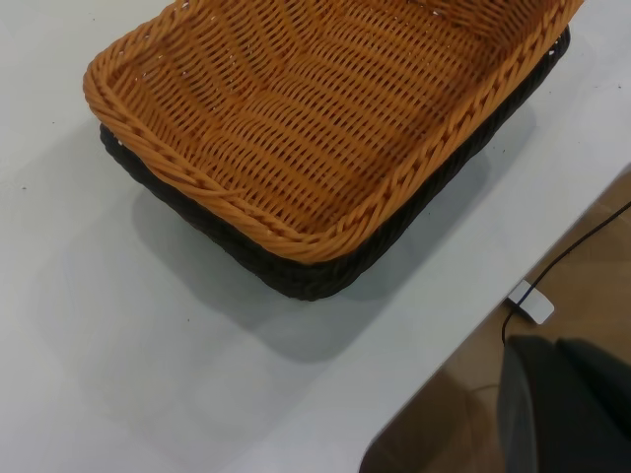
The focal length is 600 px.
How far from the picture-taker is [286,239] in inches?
10.63

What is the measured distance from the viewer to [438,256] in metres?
0.378

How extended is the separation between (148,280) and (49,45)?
0.222 m

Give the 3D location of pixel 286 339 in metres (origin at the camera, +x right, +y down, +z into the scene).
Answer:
(-0.021, 0.055, 0.351)

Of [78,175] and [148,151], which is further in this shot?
[78,175]

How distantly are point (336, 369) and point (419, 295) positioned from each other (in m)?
0.068

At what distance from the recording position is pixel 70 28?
47.4 cm

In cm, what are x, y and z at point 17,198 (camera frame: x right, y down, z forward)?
(-20.0, -3.0, 40.1)

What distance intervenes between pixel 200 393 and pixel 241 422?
0.028 metres

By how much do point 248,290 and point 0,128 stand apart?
8.72 inches

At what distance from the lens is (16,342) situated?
355 millimetres

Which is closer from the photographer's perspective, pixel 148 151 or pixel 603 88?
pixel 148 151

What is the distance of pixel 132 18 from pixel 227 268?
241mm

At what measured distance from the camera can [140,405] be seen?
13.19 inches

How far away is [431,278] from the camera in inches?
14.58

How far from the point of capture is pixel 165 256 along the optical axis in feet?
1.234

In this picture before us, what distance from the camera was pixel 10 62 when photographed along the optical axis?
45.7cm

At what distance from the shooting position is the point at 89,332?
1.166 feet

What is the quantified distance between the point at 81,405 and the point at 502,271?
0.258 m

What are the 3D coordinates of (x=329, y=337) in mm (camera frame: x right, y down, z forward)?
(4, 54, 351)

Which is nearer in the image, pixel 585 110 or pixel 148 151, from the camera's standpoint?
pixel 148 151
